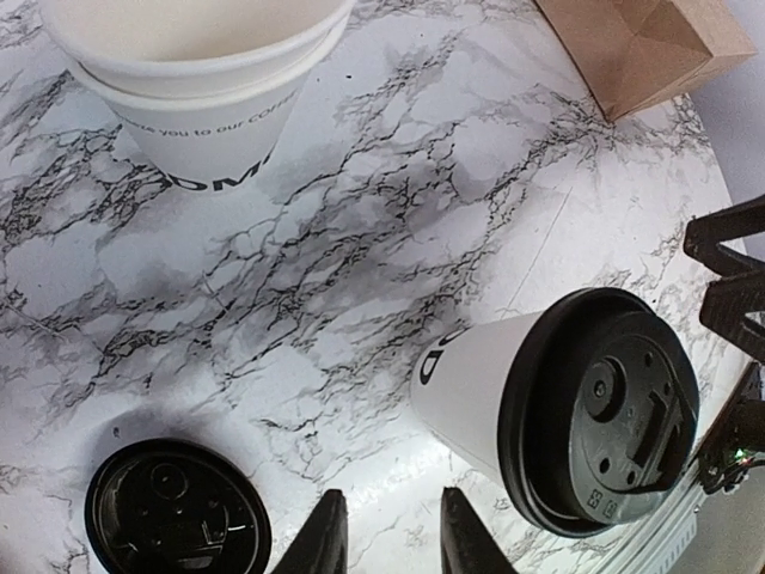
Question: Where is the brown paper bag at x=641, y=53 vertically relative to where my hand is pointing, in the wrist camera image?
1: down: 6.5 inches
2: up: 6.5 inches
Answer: 2

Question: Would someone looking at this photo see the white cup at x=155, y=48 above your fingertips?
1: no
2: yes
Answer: 2

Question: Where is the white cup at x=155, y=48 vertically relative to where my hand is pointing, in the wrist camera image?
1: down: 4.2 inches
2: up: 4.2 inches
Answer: 2

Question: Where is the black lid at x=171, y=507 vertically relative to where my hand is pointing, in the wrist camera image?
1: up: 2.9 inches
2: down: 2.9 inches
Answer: 2

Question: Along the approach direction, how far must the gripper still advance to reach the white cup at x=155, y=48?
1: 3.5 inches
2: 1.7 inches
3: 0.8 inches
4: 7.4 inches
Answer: 3

